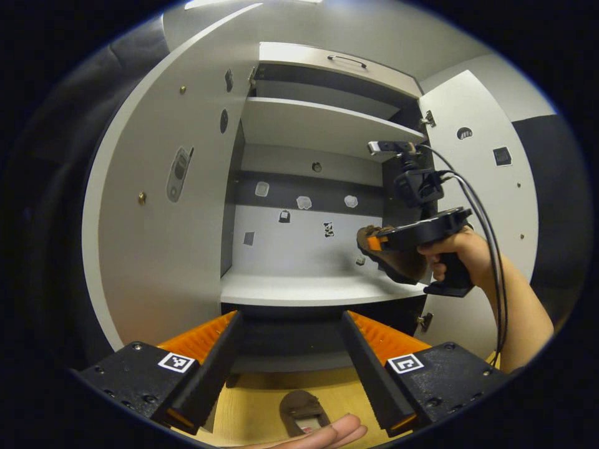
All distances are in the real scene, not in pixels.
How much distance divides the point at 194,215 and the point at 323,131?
0.446 meters

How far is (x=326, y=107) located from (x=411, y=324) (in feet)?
2.057

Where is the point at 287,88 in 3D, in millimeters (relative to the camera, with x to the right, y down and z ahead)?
(-33, -472, 473)

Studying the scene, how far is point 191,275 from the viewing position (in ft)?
0.578

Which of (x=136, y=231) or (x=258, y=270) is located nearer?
(x=136, y=231)

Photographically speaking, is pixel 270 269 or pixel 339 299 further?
pixel 270 269

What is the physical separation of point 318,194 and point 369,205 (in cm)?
18.2

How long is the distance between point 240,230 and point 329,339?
42.8cm

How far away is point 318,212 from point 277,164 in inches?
8.21

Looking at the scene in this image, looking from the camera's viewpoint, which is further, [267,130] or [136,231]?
[267,130]

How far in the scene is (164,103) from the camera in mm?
81

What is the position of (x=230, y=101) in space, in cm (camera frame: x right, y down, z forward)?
(-10.0, -20.8, 22.9)

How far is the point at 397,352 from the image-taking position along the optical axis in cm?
7.9

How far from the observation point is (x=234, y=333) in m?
0.122

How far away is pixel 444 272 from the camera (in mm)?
211

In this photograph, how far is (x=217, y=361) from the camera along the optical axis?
7.7 cm

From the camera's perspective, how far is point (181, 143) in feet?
0.410

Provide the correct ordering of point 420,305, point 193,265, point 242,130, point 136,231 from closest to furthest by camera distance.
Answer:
point 136,231 → point 193,265 → point 420,305 → point 242,130

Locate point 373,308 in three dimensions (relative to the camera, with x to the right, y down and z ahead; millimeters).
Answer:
(244, 309, 567)

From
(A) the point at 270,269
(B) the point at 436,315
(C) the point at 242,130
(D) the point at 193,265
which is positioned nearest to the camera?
(D) the point at 193,265

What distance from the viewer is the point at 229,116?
24.4cm

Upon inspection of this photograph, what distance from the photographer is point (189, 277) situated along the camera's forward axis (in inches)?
6.75
